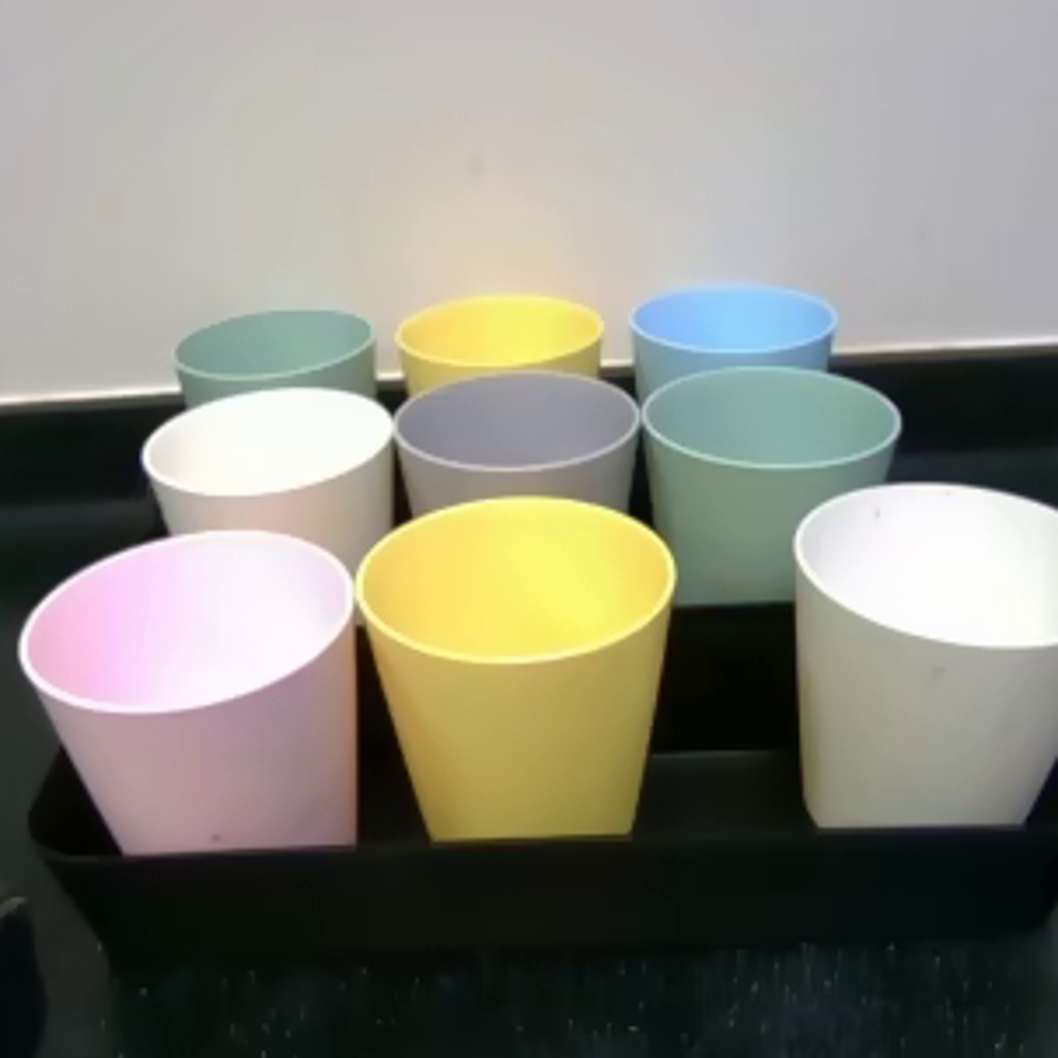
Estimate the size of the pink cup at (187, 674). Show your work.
Real span ≈ 7.8 cm
Edge pixels: (181, 540), (196, 851)
Apparent span = sqrt((196 - 181)^2 + (851 - 540)^2) = 311 px
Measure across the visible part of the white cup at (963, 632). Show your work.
Real span ≈ 8.5 cm
Edge pixels: (963, 487), (963, 822)
Apparent span = 822 - 487 = 335 px
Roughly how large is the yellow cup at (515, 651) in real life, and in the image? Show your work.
Real span ≈ 8.7 cm
Edge pixels: (515, 501), (515, 836)
Apparent span = 836 - 501 = 335 px
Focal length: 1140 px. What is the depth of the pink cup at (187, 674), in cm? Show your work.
Distance = focal length * real span / apparent span = 1140 * 7.8 / 311 = 28.6 cm
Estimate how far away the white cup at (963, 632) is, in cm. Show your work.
Distance = focal length * real span / apparent span = 1140 * 8.5 / 335 = 28.9 cm
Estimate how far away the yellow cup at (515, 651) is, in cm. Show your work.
Distance = focal length * real span / apparent span = 1140 * 8.7 / 335 = 29.6 cm
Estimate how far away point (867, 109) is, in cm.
46.2
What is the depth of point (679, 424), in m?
0.362
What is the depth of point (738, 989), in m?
0.279
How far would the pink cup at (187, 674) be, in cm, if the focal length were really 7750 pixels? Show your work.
Distance = focal length * real span / apparent span = 7750 * 7.8 / 311 = 194.4 cm
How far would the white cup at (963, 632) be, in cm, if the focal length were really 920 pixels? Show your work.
Distance = focal length * real span / apparent span = 920 * 8.5 / 335 = 23.3 cm
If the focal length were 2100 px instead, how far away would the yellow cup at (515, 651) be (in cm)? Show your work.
Distance = focal length * real span / apparent span = 2100 * 8.7 / 335 = 54.5 cm
